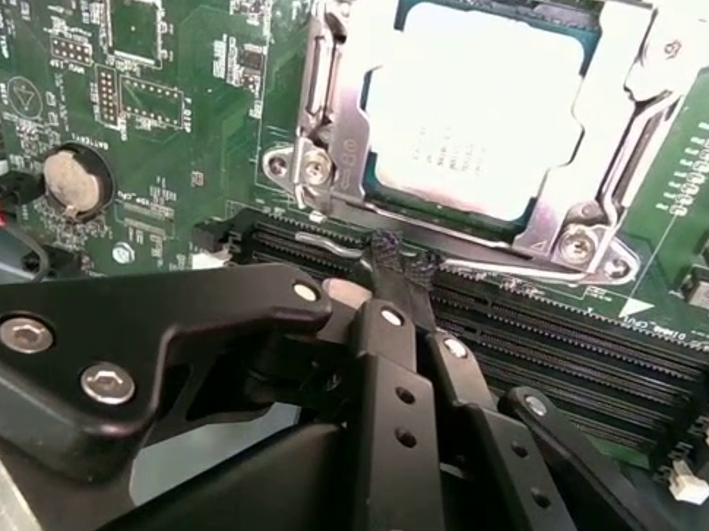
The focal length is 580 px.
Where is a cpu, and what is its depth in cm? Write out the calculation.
Pixel: (493, 114)
Endpoints: (373, 81), (576, 140)
Size in pixels = √((576 - 373)² + (140 - 81)²) = 211 px
Physical size ≈ 4.8 cm
Distance from the camera = focal length · physical size / size in pixels = 580 · 4.8 / 211 = 13.2 cm
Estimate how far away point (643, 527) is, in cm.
9.2
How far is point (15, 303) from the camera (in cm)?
7.5
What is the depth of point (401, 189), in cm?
14.6
